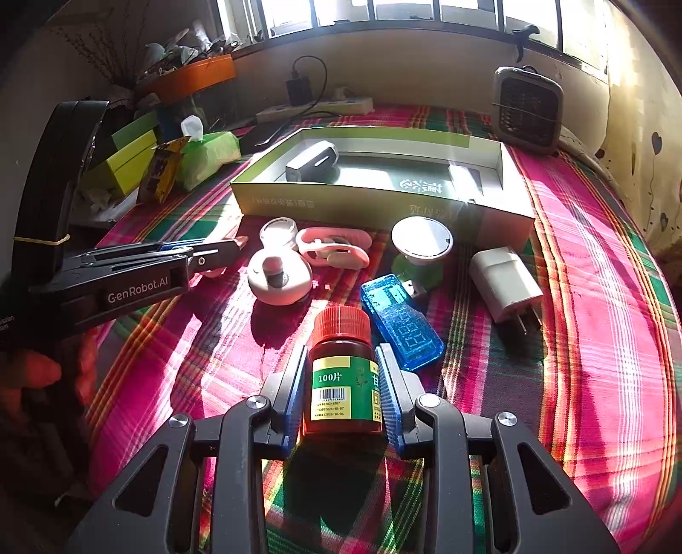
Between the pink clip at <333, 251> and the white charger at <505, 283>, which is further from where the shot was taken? pink clip
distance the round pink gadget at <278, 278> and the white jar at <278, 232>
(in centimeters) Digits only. 5
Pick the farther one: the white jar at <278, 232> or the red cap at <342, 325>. white jar
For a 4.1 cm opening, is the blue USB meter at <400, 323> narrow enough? yes
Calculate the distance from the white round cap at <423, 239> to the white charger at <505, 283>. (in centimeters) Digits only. 5
